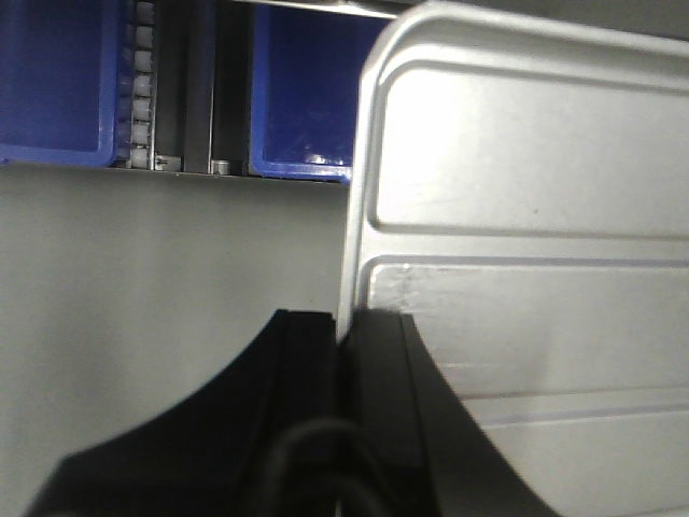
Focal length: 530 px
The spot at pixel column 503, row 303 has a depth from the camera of 5.5in.
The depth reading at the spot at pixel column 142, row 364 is 36.5in.
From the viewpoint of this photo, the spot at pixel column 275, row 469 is 2.7in away.
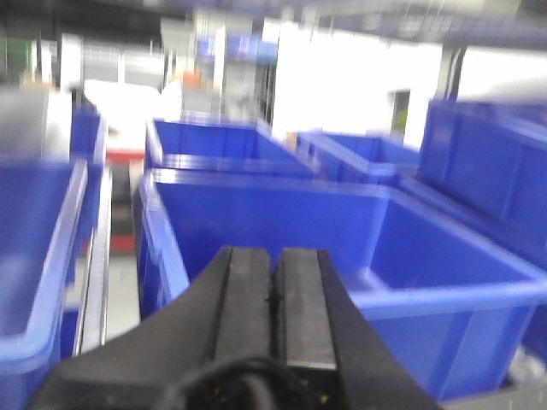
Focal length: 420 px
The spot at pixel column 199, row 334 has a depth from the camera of 3.1in.
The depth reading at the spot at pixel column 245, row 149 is 50.0in.
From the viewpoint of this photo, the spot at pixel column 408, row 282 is 28.1in away.
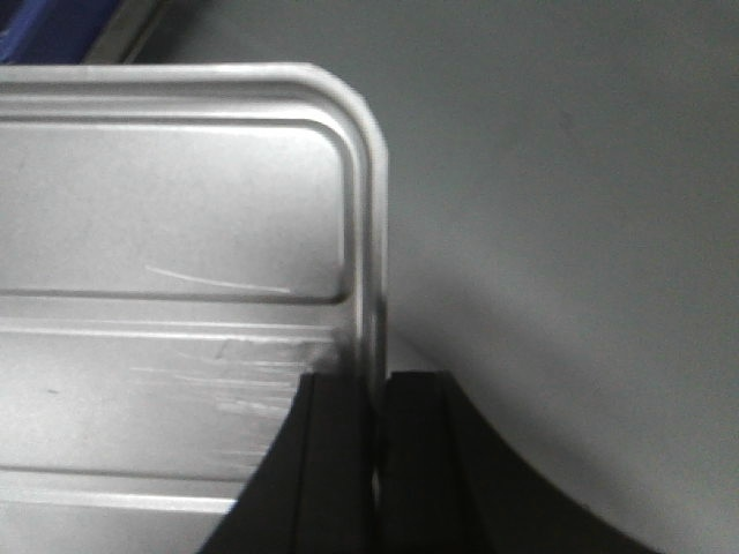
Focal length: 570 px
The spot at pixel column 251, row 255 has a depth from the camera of 4.9in.
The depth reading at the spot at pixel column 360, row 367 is 4.7in.
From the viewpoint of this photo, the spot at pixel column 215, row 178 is 4.7in away.
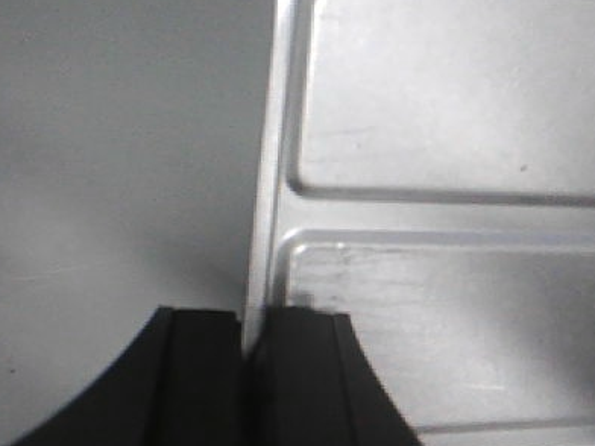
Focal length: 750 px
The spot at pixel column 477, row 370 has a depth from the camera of 6.2in.
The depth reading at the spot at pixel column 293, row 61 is 5.0in.
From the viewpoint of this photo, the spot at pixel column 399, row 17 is 5.2in away.
